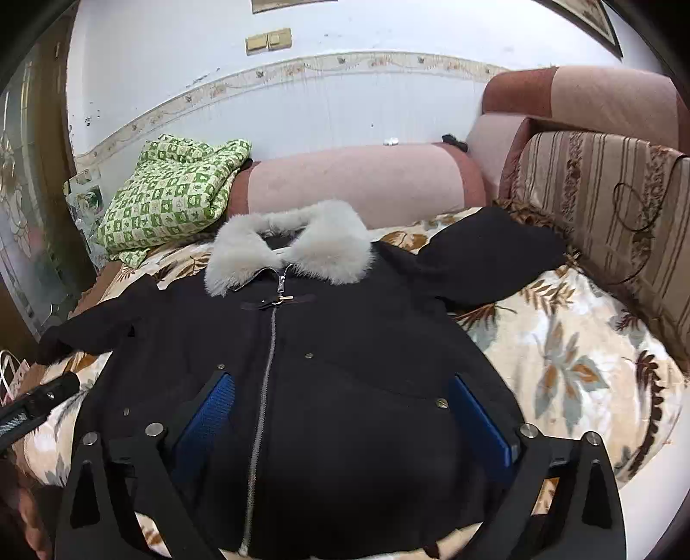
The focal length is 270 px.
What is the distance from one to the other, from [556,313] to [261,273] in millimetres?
528

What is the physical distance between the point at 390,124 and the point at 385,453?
100.9 cm

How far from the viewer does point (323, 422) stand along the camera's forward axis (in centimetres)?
21.4

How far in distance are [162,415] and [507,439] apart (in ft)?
1.001

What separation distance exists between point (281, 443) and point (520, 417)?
0.215m

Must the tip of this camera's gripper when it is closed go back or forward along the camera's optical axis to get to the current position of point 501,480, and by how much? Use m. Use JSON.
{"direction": "back", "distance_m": 0.074}

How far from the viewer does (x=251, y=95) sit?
2.377 feet

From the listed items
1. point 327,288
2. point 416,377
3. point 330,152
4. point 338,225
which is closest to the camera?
point 416,377

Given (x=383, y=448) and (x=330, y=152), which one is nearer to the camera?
(x=383, y=448)

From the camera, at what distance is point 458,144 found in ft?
2.593

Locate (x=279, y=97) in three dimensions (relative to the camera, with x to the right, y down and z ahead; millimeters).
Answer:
(-223, -724, 742)

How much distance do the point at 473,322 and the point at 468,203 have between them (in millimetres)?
512

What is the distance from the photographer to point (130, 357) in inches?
11.95

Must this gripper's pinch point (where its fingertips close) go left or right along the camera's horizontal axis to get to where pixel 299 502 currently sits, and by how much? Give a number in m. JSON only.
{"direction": "left", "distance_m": 0.032}

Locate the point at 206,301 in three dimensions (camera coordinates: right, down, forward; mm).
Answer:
(-247, 9, 443)

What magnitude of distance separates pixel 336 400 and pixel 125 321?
16.27 inches

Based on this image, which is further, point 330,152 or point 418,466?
point 330,152

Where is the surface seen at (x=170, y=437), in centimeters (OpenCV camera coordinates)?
(-5.4, 4.5, 6.3)

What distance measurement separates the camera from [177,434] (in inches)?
2.55

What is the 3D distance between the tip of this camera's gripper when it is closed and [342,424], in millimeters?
110

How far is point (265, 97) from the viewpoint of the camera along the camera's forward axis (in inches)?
28.98

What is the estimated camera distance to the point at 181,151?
29.18 inches

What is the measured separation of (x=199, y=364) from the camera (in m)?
0.307

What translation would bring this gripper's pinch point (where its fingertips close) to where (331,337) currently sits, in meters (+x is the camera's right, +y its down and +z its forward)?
(-0.013, 0.015, 0.206)

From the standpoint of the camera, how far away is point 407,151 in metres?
0.720

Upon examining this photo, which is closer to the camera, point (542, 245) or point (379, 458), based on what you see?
point (379, 458)

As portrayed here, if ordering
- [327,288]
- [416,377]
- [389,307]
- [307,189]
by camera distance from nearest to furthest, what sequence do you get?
[416,377]
[389,307]
[327,288]
[307,189]
